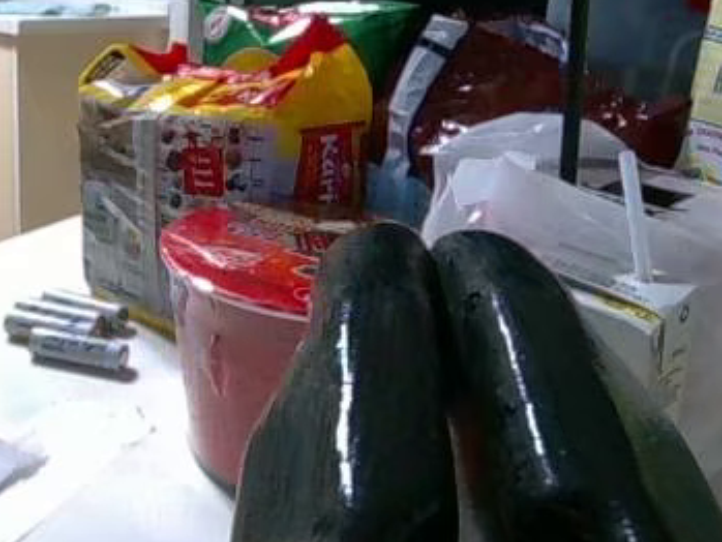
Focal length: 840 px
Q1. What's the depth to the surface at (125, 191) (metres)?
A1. About 0.420 metres.

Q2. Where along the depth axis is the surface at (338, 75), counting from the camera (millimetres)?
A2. About 401 millimetres.

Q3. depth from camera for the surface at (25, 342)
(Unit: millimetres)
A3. About 405 millimetres.

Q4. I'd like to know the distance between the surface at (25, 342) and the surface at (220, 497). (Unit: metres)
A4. About 0.152 metres.

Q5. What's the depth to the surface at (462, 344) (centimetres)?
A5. About 7.7 centimetres.

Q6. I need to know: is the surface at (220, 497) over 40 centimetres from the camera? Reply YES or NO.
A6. NO.

